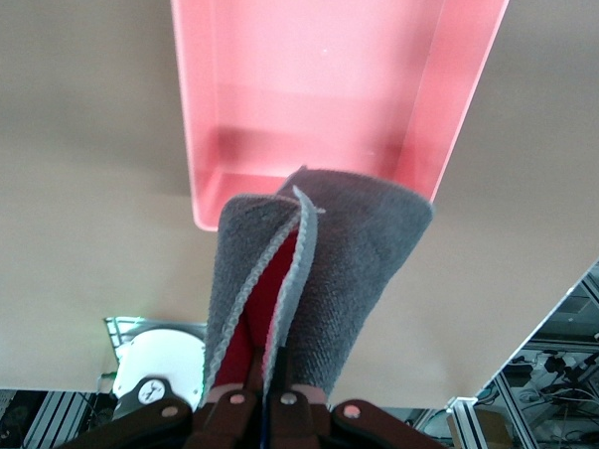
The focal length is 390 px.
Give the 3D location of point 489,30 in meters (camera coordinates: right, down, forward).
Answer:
(0.144, -0.147, 0.290)

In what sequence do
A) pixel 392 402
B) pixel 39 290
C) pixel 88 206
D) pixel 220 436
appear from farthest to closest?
pixel 392 402 → pixel 39 290 → pixel 88 206 → pixel 220 436

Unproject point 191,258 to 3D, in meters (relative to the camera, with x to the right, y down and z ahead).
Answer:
(-0.159, 0.051, 0.565)

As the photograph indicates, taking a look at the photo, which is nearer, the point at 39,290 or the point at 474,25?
the point at 474,25

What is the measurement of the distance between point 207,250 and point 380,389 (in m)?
0.516

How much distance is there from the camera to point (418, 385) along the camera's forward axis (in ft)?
2.657

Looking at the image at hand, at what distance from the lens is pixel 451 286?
61.3cm

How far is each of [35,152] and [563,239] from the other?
71.2cm

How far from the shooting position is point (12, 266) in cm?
57.0

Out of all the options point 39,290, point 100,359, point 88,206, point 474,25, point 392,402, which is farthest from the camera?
point 392,402

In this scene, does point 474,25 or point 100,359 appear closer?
point 474,25

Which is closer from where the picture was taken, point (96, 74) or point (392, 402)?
point (96, 74)

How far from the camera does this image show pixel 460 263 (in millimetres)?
580

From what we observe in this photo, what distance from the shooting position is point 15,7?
1.180 ft

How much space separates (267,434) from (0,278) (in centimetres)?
65.5

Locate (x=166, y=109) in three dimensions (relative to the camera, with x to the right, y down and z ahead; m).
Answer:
(-0.147, -0.126, 0.424)

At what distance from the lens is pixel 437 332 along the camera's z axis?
2.258 feet

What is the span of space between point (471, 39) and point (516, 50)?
0.112 meters

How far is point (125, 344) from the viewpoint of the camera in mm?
693

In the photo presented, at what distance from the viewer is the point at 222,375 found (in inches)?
5.36

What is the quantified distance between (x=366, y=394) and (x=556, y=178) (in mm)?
583

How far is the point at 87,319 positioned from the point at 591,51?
2.583 ft

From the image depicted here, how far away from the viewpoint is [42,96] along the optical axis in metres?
0.412
